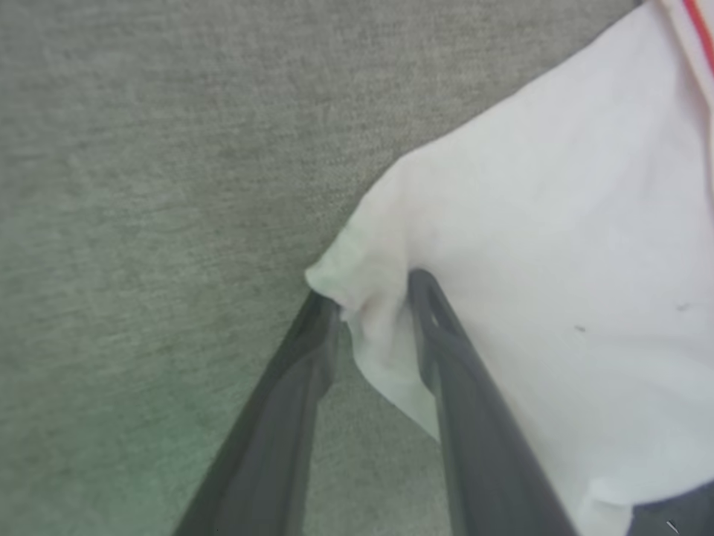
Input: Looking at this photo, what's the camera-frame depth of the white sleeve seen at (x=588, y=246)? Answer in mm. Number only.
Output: 101
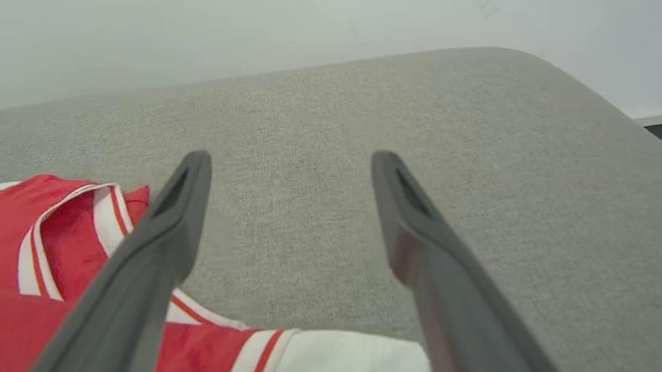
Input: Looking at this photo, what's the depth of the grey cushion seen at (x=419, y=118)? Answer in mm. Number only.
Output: 366
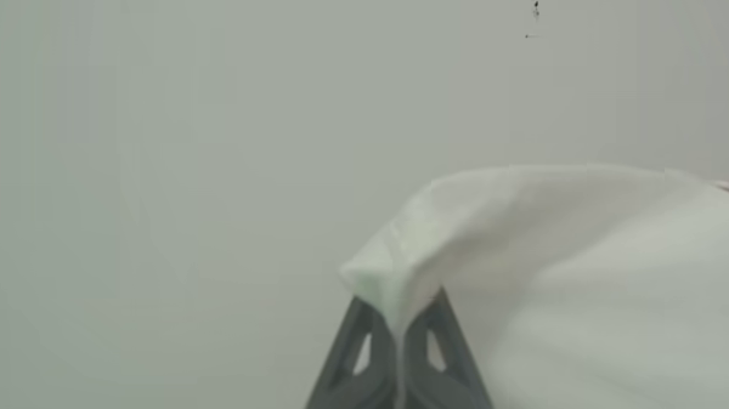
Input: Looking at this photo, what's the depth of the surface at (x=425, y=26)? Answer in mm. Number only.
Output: 441
